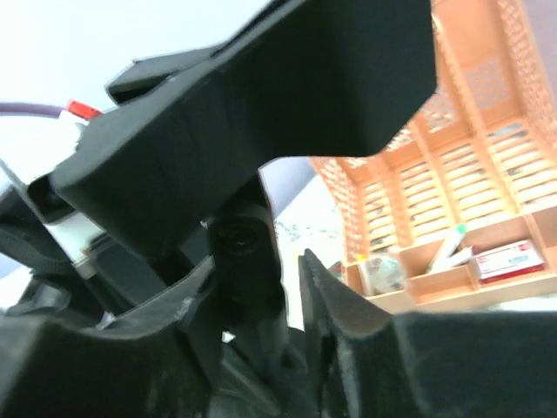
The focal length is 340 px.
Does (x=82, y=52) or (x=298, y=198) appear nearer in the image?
(x=82, y=52)

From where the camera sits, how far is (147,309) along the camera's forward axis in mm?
82

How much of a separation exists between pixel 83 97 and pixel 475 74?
671mm

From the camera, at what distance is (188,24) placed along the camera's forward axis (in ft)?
2.164

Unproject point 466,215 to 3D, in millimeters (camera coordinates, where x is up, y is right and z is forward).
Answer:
(-6, 300, 547)

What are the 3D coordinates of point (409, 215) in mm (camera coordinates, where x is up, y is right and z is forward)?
(-7, 231, 613)

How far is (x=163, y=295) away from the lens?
9.3 centimetres

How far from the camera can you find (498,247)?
0.451 m

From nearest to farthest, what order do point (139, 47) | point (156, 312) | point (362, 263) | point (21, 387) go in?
point (21, 387) → point (156, 312) → point (362, 263) → point (139, 47)

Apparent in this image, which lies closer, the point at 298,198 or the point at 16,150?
the point at 16,150

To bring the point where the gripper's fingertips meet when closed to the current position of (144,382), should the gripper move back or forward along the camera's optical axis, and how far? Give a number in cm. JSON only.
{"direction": "back", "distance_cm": 9.3}

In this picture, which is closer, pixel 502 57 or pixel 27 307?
pixel 27 307

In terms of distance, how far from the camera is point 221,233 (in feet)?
0.365

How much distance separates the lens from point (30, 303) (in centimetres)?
27.7

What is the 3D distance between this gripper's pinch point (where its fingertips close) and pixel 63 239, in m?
0.115

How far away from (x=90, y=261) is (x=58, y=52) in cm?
57.2

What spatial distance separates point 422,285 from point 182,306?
1.492 ft

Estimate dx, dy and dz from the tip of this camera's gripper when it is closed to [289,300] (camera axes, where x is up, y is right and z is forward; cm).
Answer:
(-15.2, 2.2, 50.6)

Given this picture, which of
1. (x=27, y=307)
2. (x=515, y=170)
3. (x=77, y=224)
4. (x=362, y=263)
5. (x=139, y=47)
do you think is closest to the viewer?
(x=77, y=224)

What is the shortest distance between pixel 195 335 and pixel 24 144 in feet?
0.460

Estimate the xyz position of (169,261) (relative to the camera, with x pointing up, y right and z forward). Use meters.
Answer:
(-0.028, -0.063, 0.193)

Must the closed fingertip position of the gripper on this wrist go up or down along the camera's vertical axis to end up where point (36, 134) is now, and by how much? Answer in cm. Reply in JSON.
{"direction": "up", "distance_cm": 5.6}

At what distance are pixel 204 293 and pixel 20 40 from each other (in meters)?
0.676

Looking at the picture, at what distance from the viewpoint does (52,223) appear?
0.585 ft

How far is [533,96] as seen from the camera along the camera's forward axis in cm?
49.5

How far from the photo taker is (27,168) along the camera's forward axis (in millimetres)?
155

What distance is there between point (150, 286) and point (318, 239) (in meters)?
0.513
